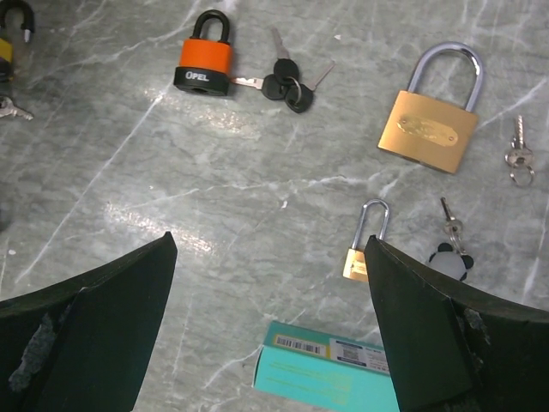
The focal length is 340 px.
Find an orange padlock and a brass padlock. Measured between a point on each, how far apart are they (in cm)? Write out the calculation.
Orange padlock: at (202, 70), depth ≈ 28.4 cm
Brass padlock: at (427, 130), depth ≈ 27.3 cm
Gap in the image plane ≈ 19.3 cm
Depth gap = 28.4 − 27.3 = 1.1 cm
Total distance = √(gap in the image plane² + depth gap²) = √(19.3² + 1.1²) = 19.3 cm
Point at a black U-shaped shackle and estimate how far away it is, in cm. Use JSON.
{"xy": [208, 15], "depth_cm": 29.4}
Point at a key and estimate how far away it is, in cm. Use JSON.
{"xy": [298, 105], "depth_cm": 29.4}
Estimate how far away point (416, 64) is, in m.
0.285
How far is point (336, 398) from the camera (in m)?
0.267
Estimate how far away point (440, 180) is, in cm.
29.0
